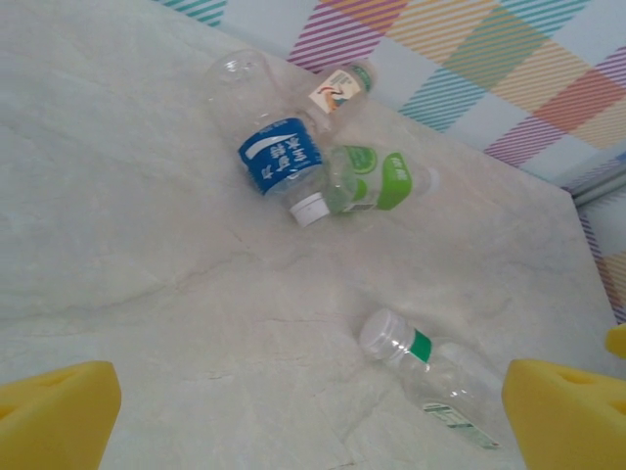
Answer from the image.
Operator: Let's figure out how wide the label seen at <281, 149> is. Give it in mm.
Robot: 61 millimetres
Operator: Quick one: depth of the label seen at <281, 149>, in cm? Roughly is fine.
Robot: 32 centimetres
